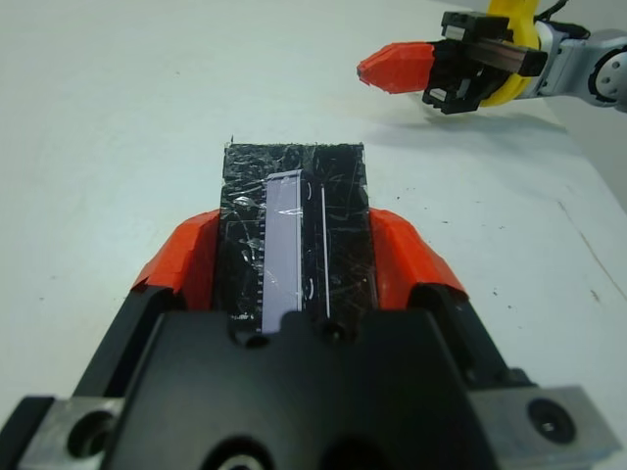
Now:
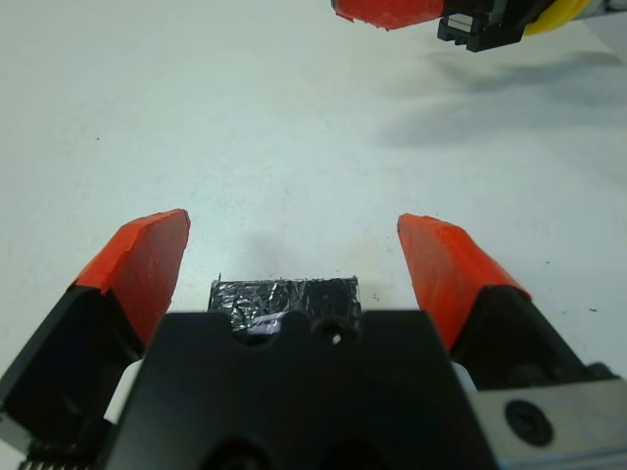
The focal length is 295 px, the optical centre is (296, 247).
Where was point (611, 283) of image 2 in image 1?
[495, 227]
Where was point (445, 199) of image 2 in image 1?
[405, 171]
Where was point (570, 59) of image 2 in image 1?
[508, 116]
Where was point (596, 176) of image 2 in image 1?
[502, 178]
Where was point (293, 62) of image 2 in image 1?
[321, 82]
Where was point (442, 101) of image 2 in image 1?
[415, 123]
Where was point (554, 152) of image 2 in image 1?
[478, 162]
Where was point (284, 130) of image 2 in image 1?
[310, 118]
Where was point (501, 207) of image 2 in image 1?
[437, 181]
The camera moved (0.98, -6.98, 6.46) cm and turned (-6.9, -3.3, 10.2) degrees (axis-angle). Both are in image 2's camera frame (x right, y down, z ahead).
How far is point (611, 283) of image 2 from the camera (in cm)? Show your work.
In image 1: (495, 227)
Lens distortion: too large to triangulate
Depth by eye ≈ 10.7 cm
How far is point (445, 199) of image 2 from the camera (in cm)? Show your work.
In image 1: (405, 171)
Lens distortion: small
With the camera's turn undone = (405, 171) rotated by (6.9, 3.3, -10.2) degrees = (410, 108)
Shift in y = 108 - 199 = -91 px
Pixels from centre = 108 - 247 = -139 px
Depth = (focal length · move down - pixels from centre · move ahead) / shift = (295 · (-6.98) - (-139) · 6.46) / (-91) = (-2059.1 - (-897.94)) / (-91) = -1161.16 / (-91) = 12.8 cm
